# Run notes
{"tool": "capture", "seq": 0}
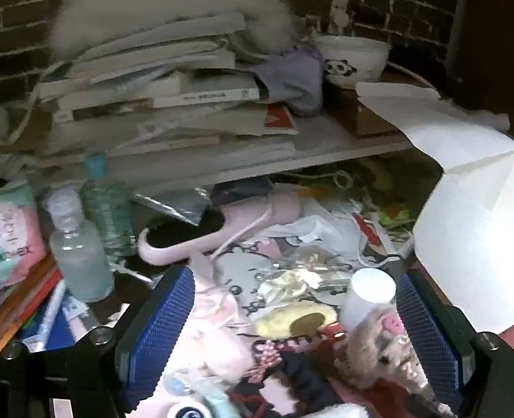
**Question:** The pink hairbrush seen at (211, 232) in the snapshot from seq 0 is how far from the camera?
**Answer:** ~34.3 cm

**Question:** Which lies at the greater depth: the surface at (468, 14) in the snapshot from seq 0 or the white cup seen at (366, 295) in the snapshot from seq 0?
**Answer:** the surface at (468, 14) in the snapshot from seq 0

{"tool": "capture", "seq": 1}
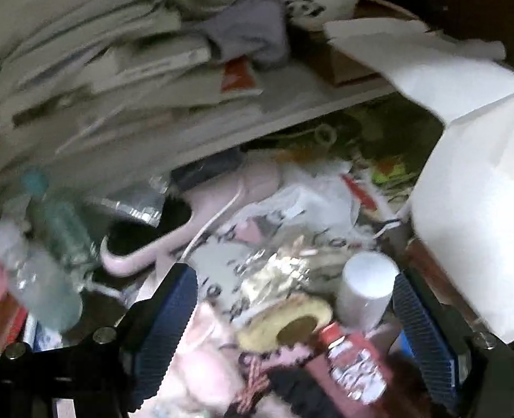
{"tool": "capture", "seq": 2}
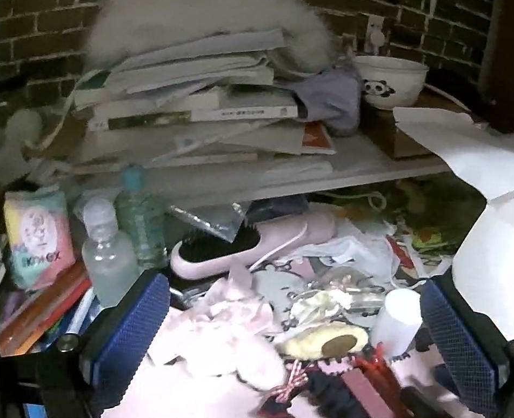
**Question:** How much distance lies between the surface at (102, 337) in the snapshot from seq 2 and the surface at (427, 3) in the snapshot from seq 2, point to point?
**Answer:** ~84.4 cm

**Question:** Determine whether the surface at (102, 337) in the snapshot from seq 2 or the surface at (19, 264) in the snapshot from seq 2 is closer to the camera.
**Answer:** the surface at (102, 337) in the snapshot from seq 2

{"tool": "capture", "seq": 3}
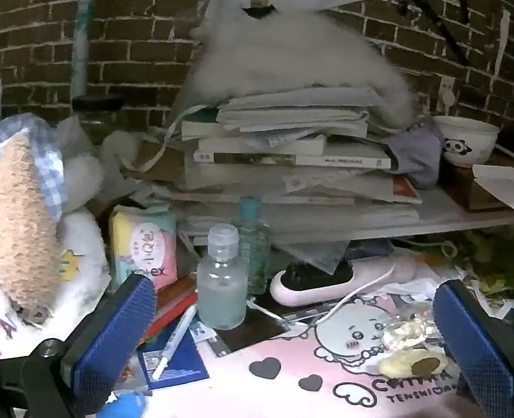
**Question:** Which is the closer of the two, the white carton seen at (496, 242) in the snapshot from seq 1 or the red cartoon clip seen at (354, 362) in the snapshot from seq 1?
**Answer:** the white carton

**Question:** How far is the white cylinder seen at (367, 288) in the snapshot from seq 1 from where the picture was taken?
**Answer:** ~21.1 cm

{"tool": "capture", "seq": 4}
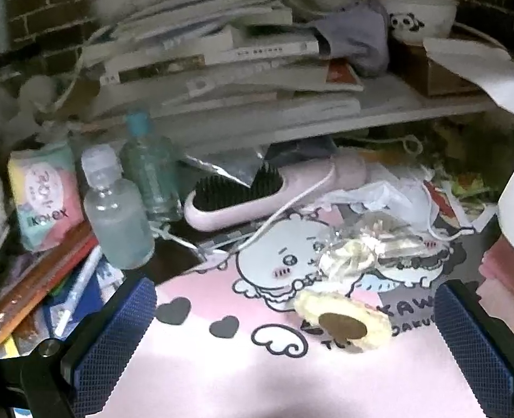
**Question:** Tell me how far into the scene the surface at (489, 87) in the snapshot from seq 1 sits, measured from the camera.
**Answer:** ~20.8 cm

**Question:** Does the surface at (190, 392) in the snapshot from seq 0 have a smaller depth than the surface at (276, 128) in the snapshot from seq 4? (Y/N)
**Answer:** Y

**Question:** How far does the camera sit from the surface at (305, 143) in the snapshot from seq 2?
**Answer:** ~37.9 cm

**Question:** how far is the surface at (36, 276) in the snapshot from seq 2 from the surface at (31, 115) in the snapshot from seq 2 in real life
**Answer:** ~26.0 cm

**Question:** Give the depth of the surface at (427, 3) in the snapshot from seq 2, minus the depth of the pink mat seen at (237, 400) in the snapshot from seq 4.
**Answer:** 40.2 cm

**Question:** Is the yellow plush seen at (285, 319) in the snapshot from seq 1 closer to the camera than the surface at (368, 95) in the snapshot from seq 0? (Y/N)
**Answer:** Y

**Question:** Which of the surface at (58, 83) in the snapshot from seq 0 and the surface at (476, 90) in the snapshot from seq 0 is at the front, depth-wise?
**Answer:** the surface at (58, 83) in the snapshot from seq 0

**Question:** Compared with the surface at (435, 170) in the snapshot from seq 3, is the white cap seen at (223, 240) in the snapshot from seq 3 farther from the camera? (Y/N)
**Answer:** N

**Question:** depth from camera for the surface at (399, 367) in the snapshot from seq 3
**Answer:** ~25.1 cm

